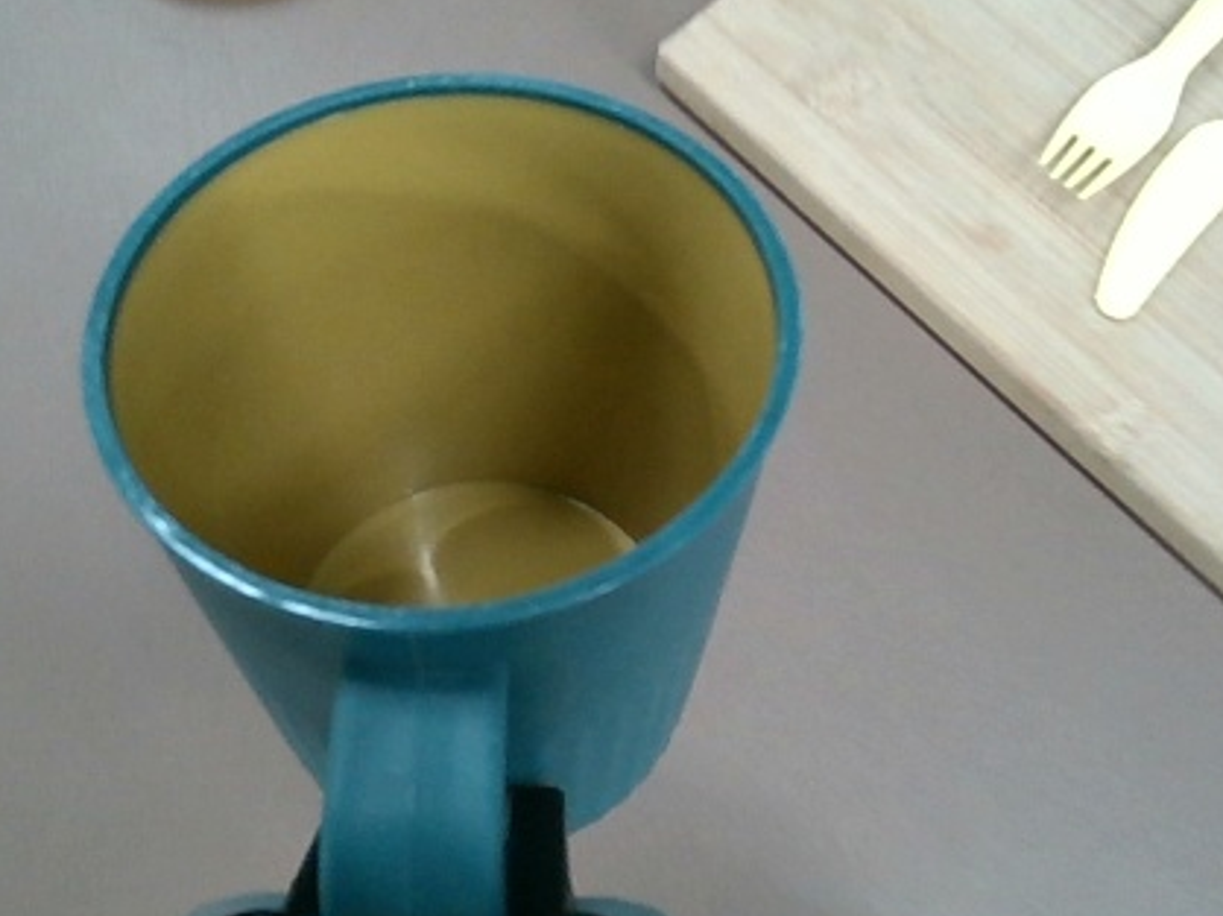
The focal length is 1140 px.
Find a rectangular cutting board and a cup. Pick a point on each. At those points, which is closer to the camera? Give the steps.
Rectangular cutting board: at (893, 68), depth ≈ 36.3 cm
Cup: at (443, 352), depth ≈ 18.1 cm
Depths: 18.1 < 36.3
Answer: cup
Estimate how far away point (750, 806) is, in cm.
32.0
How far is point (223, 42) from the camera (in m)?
0.41
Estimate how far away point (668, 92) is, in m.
0.39
